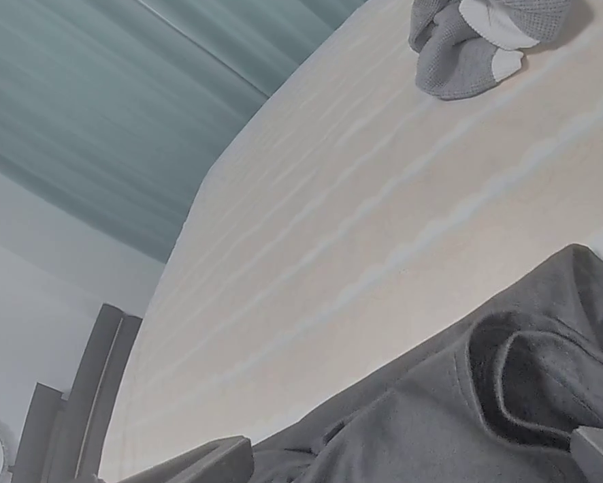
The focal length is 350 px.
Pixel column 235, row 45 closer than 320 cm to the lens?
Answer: Yes.
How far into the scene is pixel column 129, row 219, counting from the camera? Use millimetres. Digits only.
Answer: 2416
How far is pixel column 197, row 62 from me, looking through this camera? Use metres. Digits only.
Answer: 1.539
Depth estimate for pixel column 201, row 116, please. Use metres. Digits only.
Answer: 1.757
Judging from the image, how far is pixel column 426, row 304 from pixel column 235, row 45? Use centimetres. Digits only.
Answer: 158.2
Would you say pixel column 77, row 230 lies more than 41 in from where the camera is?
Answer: Yes.
